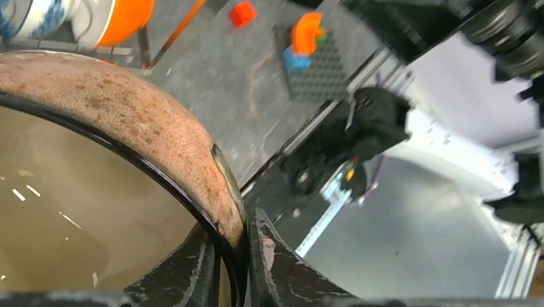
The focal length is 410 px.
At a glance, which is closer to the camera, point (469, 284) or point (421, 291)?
point (421, 291)

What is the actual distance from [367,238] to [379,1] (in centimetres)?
42.4

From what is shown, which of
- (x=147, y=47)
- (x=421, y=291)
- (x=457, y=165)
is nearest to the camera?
(x=147, y=47)

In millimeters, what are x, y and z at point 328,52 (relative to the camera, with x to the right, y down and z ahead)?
(94, -172, 714)

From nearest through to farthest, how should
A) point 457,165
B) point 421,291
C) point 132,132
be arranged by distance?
1. point 132,132
2. point 457,165
3. point 421,291

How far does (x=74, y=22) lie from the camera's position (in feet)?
1.33

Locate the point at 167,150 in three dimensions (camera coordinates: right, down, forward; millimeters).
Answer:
(-27, -1, 103)

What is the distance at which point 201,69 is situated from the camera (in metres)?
0.57

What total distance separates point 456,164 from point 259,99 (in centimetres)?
28.7

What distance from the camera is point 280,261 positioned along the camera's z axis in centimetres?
9.1

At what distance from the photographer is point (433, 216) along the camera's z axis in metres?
0.78

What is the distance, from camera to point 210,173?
11.3cm

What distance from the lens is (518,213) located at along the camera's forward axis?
1.975ft

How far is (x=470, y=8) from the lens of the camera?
1.047ft

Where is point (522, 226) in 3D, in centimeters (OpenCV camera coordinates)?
(55.5, 16.4, 95.1)

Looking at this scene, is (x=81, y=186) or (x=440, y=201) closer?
(x=81, y=186)

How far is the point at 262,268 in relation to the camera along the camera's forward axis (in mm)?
87

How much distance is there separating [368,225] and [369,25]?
0.40 m

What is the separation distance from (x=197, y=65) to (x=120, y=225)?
421 mm

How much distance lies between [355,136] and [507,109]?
1.296 ft

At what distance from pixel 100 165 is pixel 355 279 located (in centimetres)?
53.5

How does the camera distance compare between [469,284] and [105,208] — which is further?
[469,284]

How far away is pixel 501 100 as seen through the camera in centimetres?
78.2
